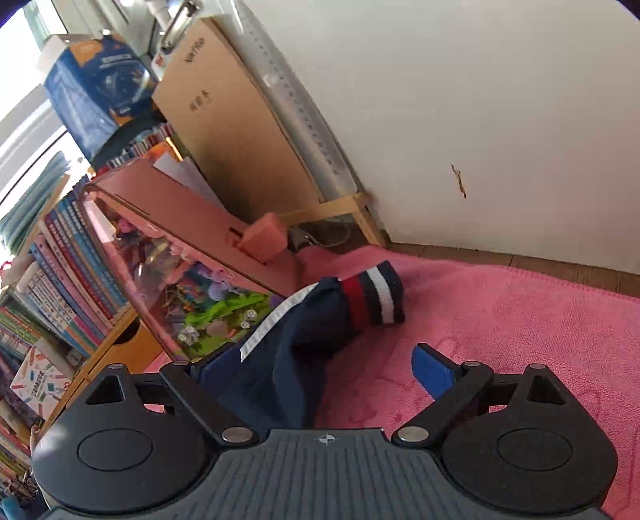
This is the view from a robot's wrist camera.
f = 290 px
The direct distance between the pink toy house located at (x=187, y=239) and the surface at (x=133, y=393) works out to 201 mm.
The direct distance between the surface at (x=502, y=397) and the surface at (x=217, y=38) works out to 354 mm.
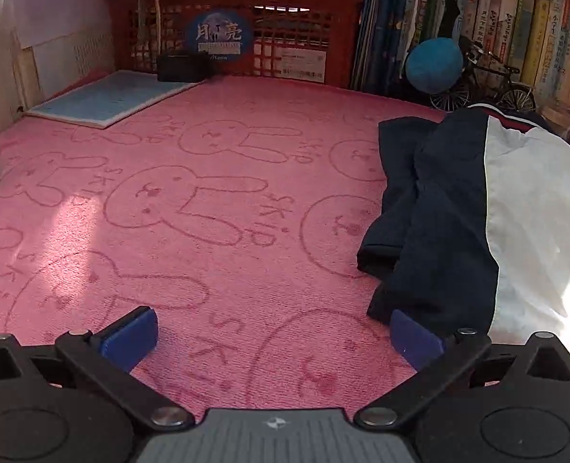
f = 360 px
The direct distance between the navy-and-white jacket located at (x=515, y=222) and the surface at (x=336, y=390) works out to 154 mm.
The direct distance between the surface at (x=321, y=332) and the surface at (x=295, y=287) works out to 29 mm.
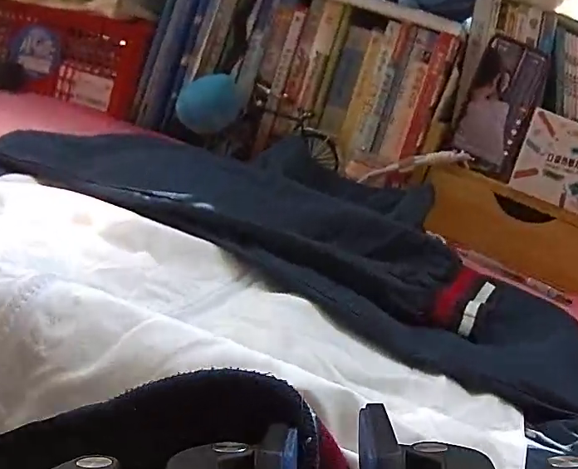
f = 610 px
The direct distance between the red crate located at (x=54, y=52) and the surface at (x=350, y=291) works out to 607 mm.
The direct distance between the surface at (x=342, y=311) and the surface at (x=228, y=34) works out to 482 mm.
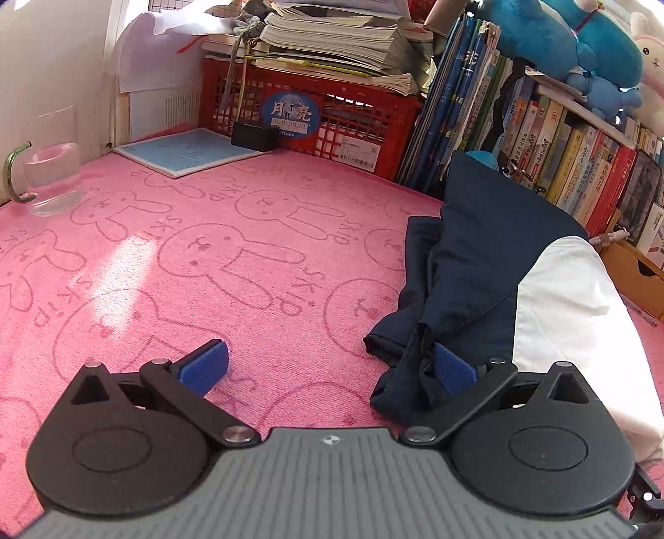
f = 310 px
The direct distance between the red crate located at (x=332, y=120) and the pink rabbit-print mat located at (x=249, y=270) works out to 311 mm.
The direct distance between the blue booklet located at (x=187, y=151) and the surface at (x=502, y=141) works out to 462 mm.
